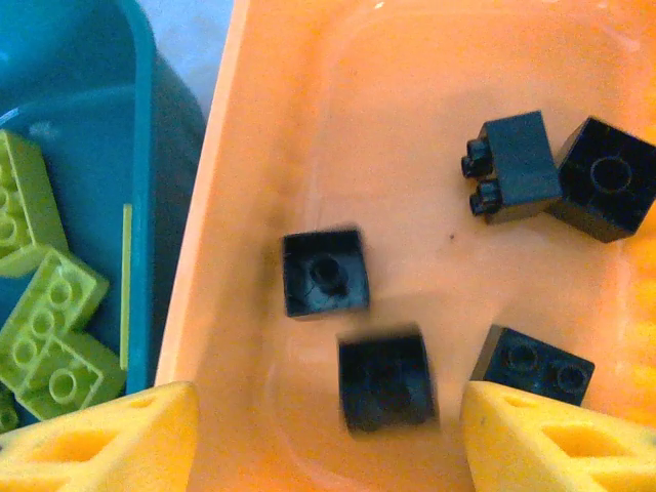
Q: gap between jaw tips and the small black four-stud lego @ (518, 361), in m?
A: 0.078
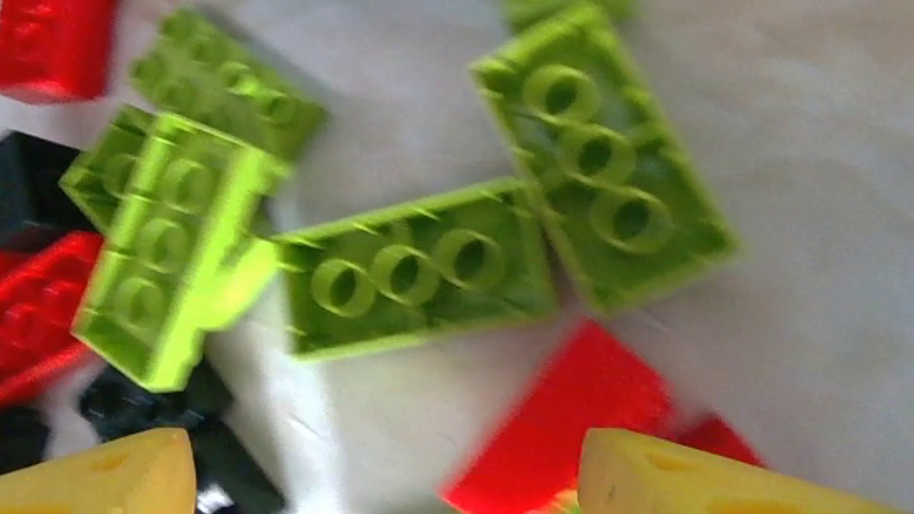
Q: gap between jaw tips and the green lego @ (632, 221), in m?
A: 0.078
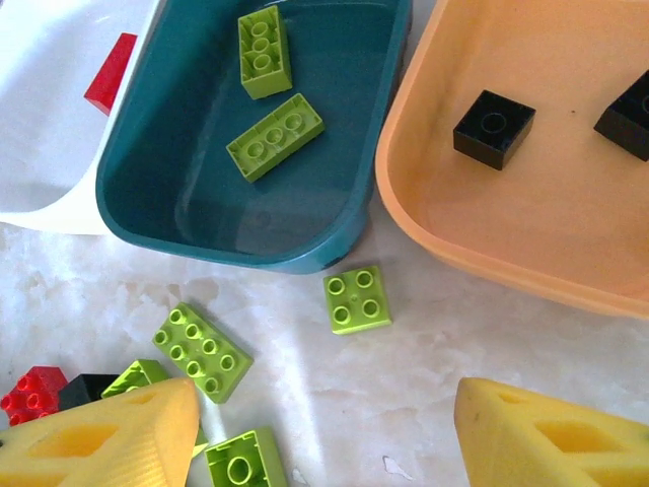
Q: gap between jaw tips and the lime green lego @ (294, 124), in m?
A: 0.219
